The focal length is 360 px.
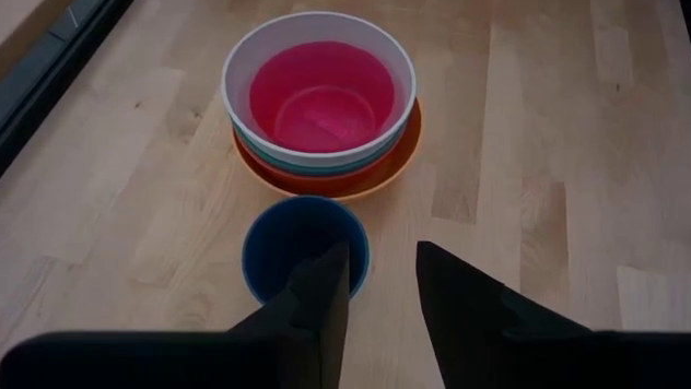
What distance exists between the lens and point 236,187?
34.7cm

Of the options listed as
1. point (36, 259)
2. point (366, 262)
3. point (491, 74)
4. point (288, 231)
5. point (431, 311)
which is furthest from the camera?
point (491, 74)

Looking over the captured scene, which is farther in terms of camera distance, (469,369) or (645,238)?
(645,238)

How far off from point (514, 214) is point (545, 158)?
7.7cm

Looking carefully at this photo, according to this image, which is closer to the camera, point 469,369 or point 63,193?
point 469,369

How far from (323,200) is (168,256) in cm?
17.7

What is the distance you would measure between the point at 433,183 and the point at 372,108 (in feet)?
0.311

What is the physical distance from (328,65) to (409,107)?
4.18 inches

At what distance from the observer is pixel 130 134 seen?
375 mm

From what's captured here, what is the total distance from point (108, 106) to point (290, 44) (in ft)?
0.762

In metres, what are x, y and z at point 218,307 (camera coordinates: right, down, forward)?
(-0.107, 0.095, 0.297)

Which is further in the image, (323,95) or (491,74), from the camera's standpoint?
(491,74)

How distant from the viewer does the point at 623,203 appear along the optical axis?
1.118 feet

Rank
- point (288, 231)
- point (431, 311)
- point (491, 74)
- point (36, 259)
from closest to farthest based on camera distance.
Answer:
point (431, 311), point (288, 231), point (36, 259), point (491, 74)

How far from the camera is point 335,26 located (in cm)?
30.5

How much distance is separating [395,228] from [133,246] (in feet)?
0.784

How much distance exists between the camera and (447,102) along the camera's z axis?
39.6 centimetres

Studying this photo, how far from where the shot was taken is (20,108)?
14.65 inches

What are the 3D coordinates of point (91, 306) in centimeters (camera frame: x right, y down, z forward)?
(-21.5, 9.5, 29.7)

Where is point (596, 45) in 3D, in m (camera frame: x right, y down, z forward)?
(0.315, -0.187, 0.438)

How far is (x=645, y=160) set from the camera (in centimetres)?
36.3

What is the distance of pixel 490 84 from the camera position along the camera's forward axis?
0.408 meters

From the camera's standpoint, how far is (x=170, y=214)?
1.096 ft
